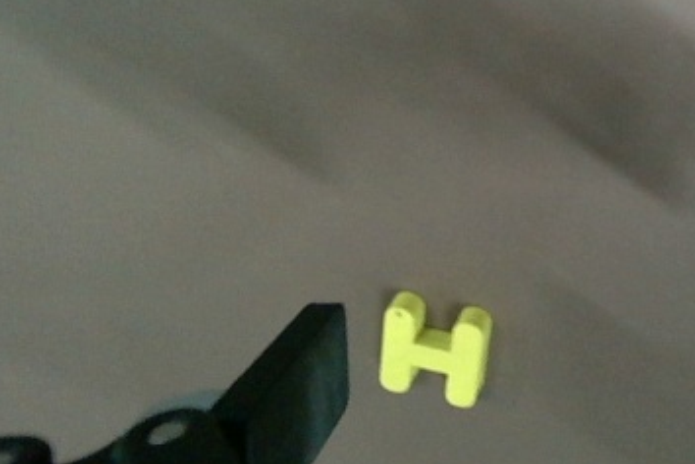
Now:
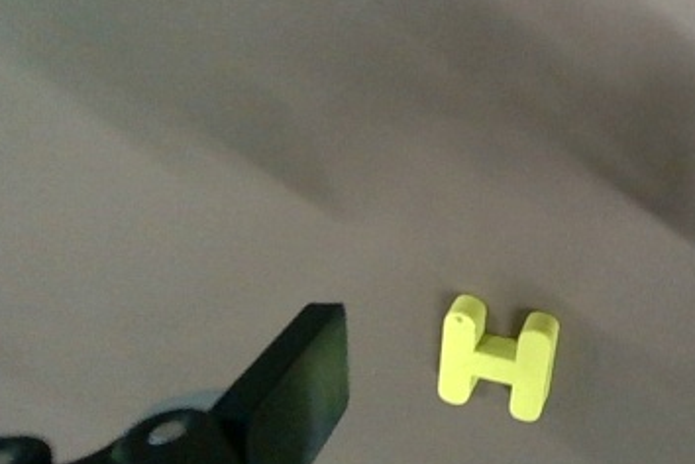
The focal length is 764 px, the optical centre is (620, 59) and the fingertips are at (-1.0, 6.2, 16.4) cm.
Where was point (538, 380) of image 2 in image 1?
[473, 368]
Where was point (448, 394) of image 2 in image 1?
[391, 382]
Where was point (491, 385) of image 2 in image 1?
[430, 374]
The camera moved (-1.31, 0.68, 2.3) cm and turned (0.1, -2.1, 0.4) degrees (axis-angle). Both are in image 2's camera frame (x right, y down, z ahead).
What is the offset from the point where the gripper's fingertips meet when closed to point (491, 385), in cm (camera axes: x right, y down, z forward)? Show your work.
Same point in image 1: (430, 374)
Lens distortion: small
Corrected for the turn = (430, 374) rotated by (-0.1, 2.1, -0.4) degrees = (462, 374)
Disparity in x = 462 - 491 = -29 px
Pixels from centre = 462 - 620 = -158 px
Depth = (focal length × move right - pixels from centre × move ahead) / disparity = (764 × (-1.31) - (-158) × 2.3) / (-29) = (-1000.84 - (-363.4)) / (-29) = -637.44 / (-29) = 22.0 cm
Right of the camera = (x - centre x) × depth / focal length = (491 - 620) × 22.0 / 764 = -3.7 cm
Down from the camera = (y - centre y) × depth / focal length = (385 - 59) × 22.0 / 764 = 9.4 cm
From the fingertips = (right, down, depth) - fingertips = (-3.7, 9.4, 22.0) - (-1.0, 6.2, 16.4) = (-2.7, 3.2, 5.6) cm
Would the fingertips close on that exact spot? no
